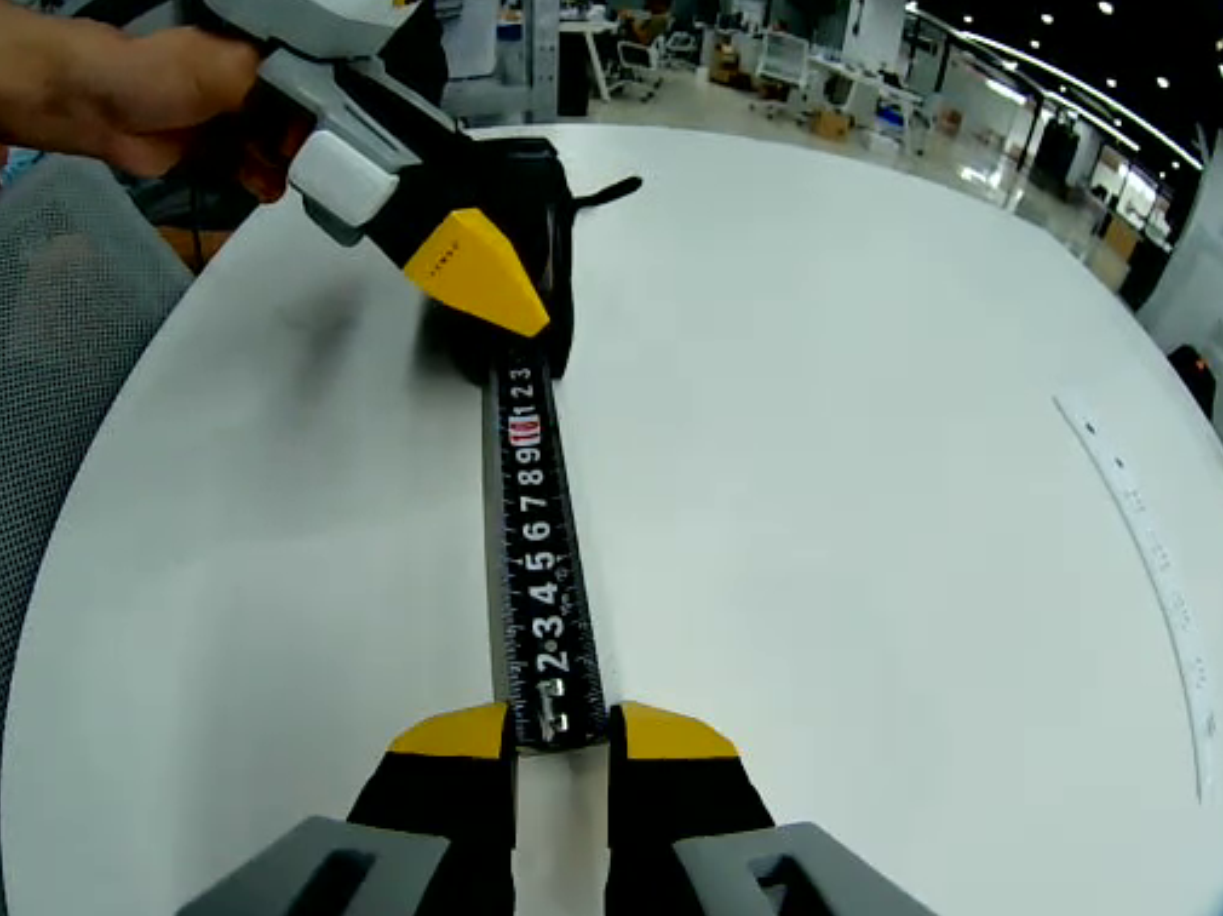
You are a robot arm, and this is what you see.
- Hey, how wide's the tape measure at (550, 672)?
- 2.4 centimeters
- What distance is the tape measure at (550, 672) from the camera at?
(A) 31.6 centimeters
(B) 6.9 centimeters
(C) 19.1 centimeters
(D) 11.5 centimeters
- D
